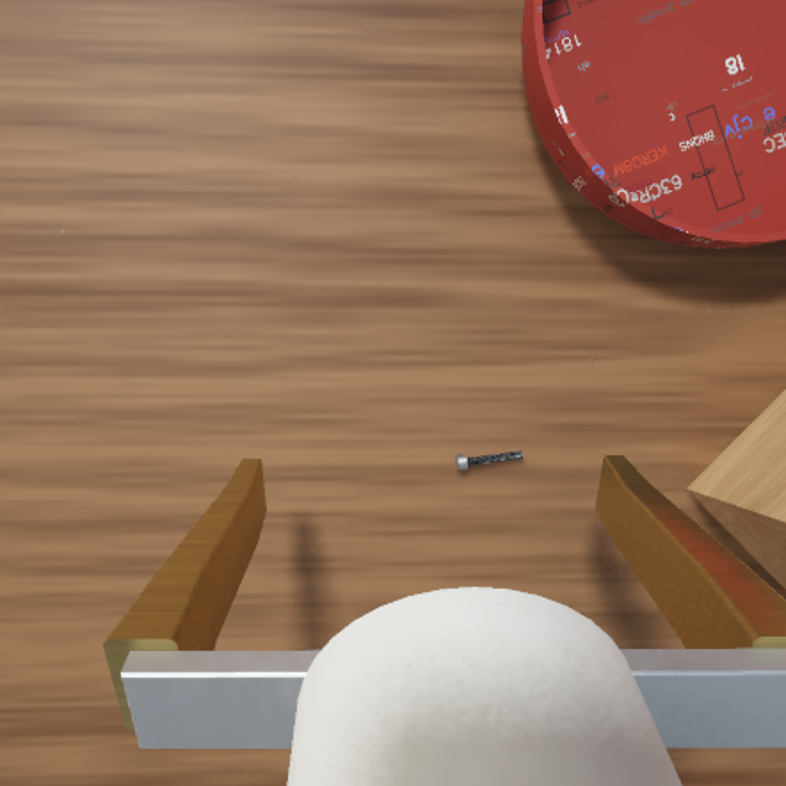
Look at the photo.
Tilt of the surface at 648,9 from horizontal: 0 degrees
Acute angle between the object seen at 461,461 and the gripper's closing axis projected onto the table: 6 degrees
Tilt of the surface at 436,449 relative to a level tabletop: 0 degrees
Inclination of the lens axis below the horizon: 85 degrees
